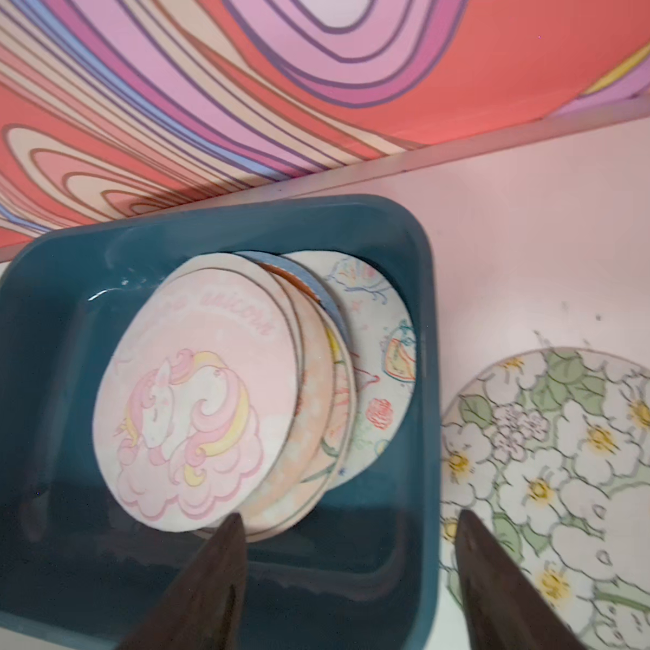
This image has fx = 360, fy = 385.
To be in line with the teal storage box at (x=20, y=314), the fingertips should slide 28.3 centimetres to the left.
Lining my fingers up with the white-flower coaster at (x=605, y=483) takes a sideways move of 15.1 centimetres to the right.
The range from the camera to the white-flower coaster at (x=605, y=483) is 22.0 centimetres.
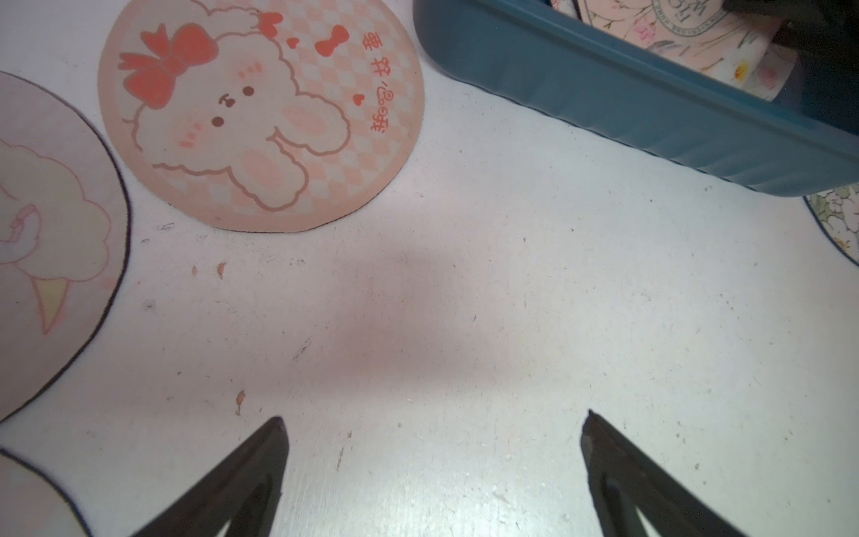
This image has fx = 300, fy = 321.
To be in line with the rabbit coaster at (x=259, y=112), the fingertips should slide 10.0 centimetres to the left.
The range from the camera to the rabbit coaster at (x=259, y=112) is 17.6 centimetres.
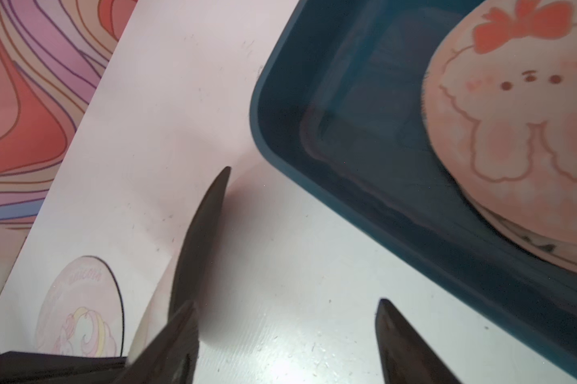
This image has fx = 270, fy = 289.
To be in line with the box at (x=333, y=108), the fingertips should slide 3.9 centimetres to the right.
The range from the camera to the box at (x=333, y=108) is 25.8 centimetres.
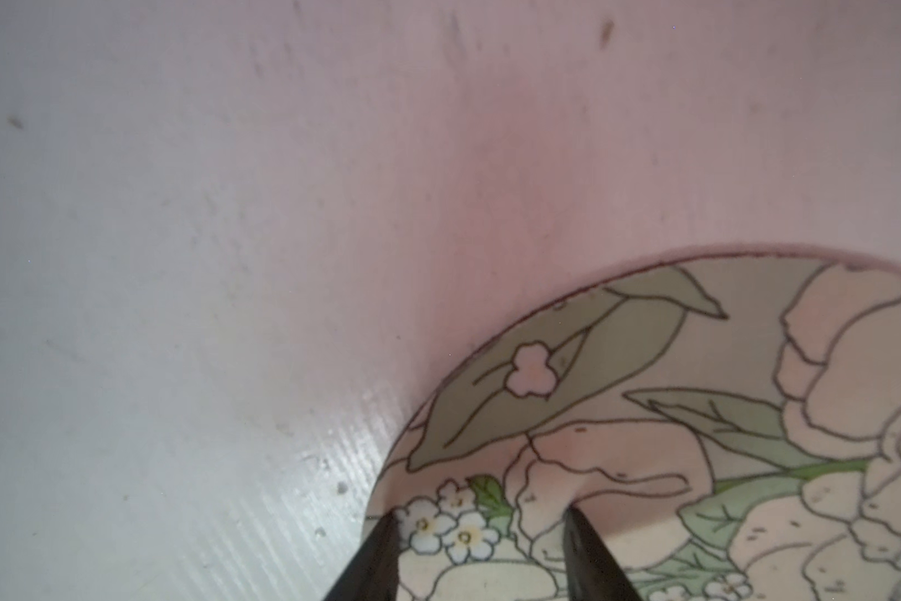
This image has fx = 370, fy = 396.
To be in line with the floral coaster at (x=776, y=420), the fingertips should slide 6.6 centimetres to the right.
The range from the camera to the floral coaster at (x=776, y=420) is 8.5 centimetres.
